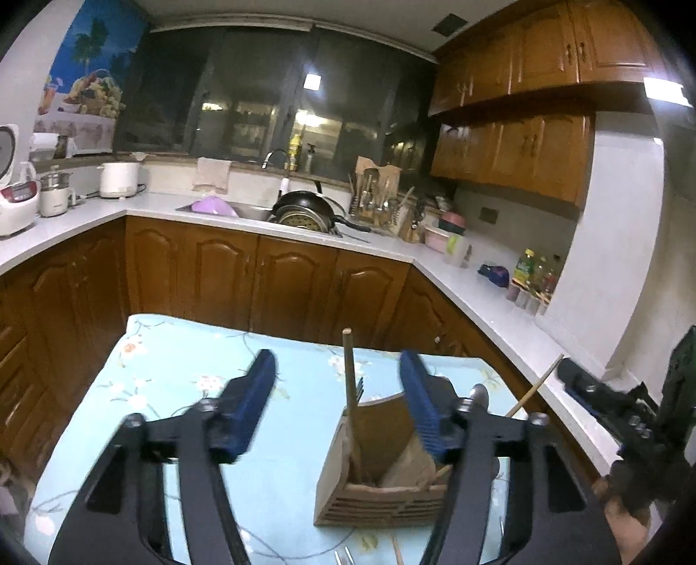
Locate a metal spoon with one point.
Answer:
(479, 396)

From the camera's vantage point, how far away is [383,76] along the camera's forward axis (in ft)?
4.82

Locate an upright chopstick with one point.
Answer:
(348, 370)

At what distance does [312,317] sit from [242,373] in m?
0.91

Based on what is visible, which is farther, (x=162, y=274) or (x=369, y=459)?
(x=162, y=274)

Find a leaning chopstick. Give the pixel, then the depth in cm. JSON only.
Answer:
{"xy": [537, 387], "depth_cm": 17.6}

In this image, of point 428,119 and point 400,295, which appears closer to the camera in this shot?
point 400,295

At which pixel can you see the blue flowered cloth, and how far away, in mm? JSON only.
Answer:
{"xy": [183, 383], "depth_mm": 332}

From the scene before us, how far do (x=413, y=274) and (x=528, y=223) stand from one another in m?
0.71

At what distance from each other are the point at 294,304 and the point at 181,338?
85.3 centimetres

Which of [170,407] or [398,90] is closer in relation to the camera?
[170,407]

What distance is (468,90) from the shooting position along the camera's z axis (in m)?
1.05

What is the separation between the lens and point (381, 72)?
57.30 inches

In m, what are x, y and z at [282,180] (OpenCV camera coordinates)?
(-0.318, -0.634, 1.523)

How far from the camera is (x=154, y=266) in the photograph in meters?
1.10

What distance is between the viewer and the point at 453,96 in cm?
120.1

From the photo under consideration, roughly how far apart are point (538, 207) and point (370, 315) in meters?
1.05

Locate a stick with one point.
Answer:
[397,552]

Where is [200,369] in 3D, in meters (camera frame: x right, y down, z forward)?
(-0.209, 0.133, 0.369)

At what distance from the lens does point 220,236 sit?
42.87 inches

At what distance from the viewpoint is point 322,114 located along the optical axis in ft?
5.07

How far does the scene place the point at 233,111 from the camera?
57.27 inches

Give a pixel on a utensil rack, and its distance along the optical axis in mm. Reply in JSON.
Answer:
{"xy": [374, 196], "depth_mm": 1454}
